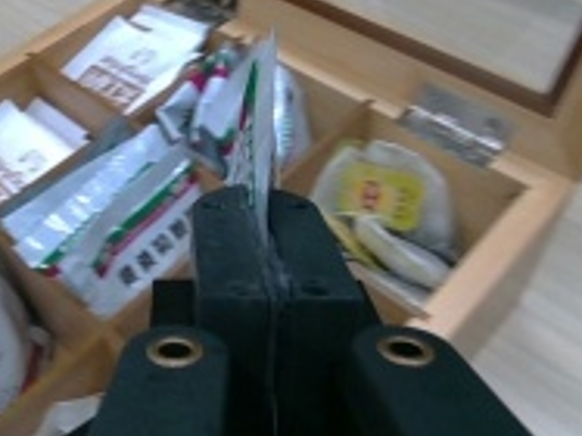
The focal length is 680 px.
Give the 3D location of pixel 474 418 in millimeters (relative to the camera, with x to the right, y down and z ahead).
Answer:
(16, 18, 64)

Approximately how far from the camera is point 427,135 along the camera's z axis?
0.267 meters

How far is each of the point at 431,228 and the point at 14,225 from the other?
0.160 metres

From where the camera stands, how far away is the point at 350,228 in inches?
10.47

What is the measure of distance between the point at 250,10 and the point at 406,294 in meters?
0.148

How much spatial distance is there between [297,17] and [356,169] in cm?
7.6

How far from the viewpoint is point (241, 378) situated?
81mm

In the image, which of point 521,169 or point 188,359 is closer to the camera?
point 188,359

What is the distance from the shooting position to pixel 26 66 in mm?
298

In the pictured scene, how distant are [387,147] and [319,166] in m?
0.027

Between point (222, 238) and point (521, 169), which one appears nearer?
point (222, 238)

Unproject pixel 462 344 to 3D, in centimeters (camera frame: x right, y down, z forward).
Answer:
(5.7, 4.2, 24.1)

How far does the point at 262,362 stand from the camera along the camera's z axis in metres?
0.081

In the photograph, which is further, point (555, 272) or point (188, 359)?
point (555, 272)

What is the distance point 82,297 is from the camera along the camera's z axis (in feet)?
0.699

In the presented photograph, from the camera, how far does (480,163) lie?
25.8cm

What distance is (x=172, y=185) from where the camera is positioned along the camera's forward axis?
0.245m

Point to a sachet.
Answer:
(247, 116)
